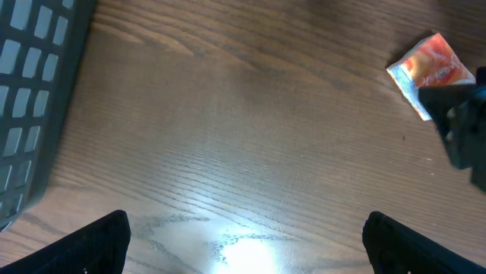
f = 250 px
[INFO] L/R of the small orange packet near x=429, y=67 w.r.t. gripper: right
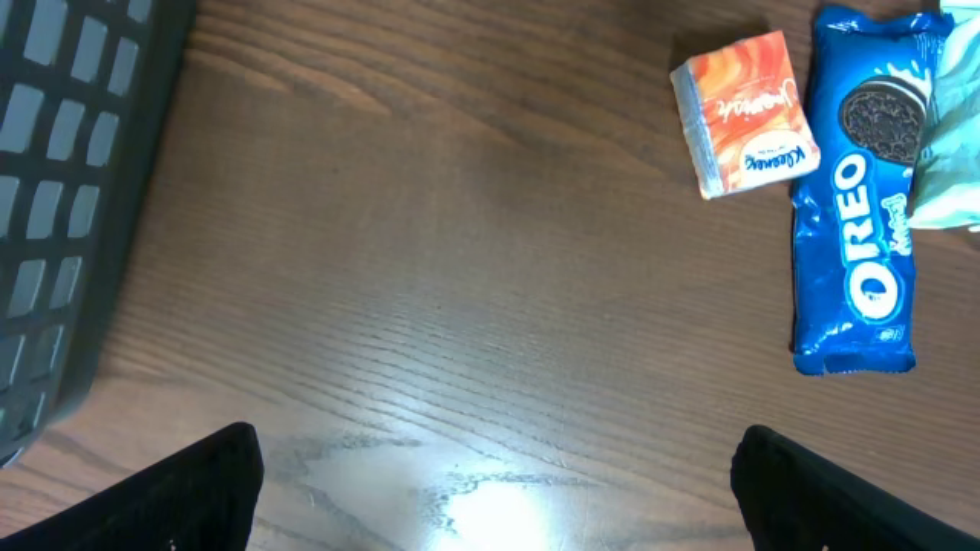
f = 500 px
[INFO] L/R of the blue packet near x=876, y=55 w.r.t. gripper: right
